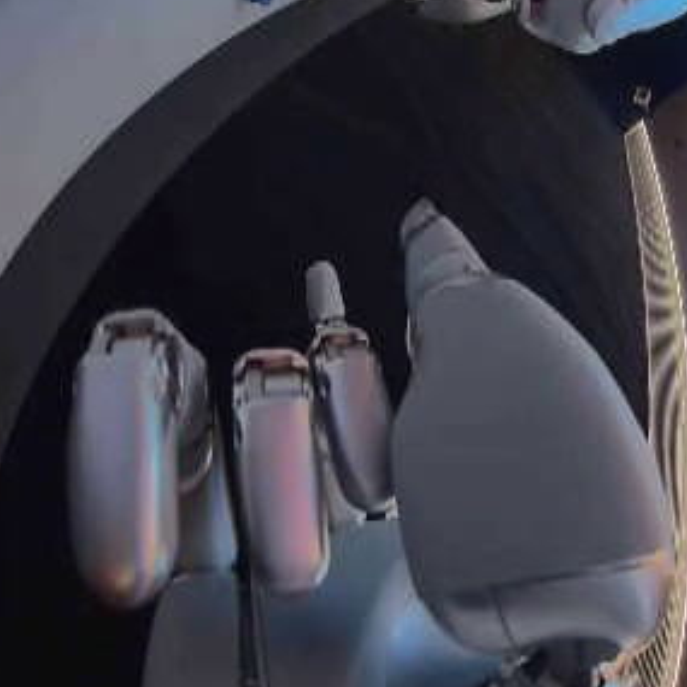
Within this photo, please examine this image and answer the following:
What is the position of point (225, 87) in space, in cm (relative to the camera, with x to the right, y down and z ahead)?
(-12.8, -20.1, 28.5)

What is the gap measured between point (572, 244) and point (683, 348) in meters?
0.73

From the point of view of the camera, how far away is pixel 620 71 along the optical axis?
1596 millimetres

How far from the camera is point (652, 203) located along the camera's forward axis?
1350mm

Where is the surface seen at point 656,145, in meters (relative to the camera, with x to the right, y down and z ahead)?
(2.182, -1.161, 1.422)

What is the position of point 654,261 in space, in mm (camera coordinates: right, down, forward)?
(1694, -363, 1223)

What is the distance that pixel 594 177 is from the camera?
126.2 centimetres

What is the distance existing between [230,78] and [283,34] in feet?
0.27

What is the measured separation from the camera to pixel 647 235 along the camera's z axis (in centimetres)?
132.5

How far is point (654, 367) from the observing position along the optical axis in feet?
3.41

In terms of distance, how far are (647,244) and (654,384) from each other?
30.86 inches

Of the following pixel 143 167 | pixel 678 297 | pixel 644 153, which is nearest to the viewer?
pixel 143 167

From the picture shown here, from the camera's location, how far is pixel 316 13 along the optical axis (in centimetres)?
33.1

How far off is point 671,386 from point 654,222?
942mm

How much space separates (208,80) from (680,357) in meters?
1.76

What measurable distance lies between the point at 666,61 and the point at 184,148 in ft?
10.25

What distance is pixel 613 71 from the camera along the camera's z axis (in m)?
1.64

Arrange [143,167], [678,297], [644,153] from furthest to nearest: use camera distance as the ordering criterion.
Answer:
[644,153] > [678,297] > [143,167]

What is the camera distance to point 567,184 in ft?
3.63

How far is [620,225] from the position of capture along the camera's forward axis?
4.185 feet

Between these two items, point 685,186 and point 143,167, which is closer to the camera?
point 143,167

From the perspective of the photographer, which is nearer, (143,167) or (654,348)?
(143,167)
